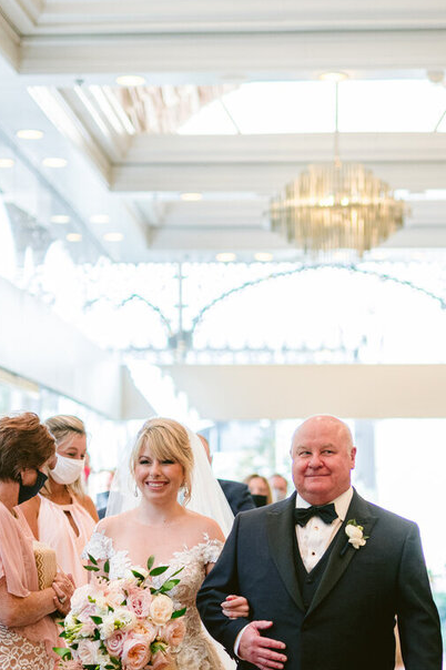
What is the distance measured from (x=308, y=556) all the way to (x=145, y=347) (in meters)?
12.8

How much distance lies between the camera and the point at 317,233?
38.1ft

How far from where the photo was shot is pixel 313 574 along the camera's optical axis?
4.47 m

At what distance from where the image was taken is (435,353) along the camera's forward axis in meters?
17.0

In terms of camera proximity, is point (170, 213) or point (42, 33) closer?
point (42, 33)

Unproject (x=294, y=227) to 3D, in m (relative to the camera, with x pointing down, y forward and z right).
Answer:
(-0.88, 11.68, 0.59)

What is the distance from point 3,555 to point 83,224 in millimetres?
10228

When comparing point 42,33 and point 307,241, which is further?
point 307,241

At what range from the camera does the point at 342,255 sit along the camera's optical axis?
39.9ft

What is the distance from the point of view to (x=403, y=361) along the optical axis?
1694cm

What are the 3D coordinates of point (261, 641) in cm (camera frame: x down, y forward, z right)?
(96, 436, 12)

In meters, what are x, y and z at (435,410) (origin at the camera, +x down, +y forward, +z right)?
(0.91, 16.75, 2.54)

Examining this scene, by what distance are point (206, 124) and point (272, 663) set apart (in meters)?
9.52

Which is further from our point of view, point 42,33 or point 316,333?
point 316,333

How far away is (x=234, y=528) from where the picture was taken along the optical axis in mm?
4619

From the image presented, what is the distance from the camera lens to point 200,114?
13.3 metres

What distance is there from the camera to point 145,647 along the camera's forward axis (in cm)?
447

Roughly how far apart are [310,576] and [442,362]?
41.7ft

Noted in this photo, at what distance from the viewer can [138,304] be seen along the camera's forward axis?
1719 centimetres

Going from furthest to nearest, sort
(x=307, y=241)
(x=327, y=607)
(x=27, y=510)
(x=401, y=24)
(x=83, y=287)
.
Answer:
1. (x=83, y=287)
2. (x=307, y=241)
3. (x=401, y=24)
4. (x=27, y=510)
5. (x=327, y=607)

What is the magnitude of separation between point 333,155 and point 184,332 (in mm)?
4490

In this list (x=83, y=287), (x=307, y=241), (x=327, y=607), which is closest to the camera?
(x=327, y=607)

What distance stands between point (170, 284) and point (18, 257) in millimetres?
5311
